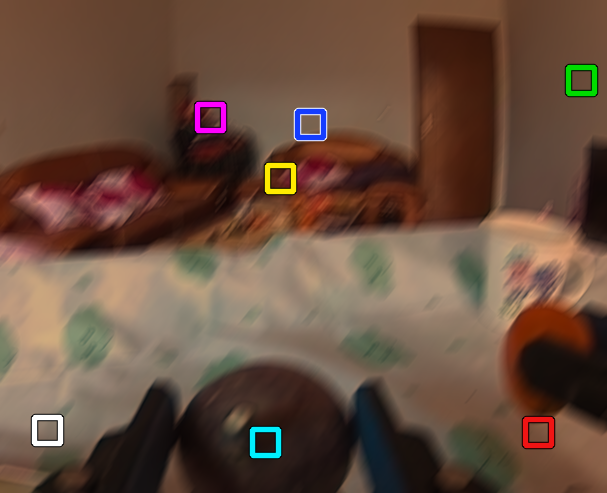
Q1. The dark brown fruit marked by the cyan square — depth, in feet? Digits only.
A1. 0.3

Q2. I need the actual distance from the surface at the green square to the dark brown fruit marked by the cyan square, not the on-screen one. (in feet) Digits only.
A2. 10.3

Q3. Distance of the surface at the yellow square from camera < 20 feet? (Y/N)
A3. Y

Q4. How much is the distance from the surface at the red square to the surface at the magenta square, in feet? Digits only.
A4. 14.9

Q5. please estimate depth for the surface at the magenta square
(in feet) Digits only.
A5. 14.4

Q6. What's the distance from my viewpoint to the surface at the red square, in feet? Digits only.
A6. 0.8

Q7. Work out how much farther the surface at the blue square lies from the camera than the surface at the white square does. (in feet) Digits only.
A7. 13.5

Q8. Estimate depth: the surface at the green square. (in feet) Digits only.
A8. 7.6

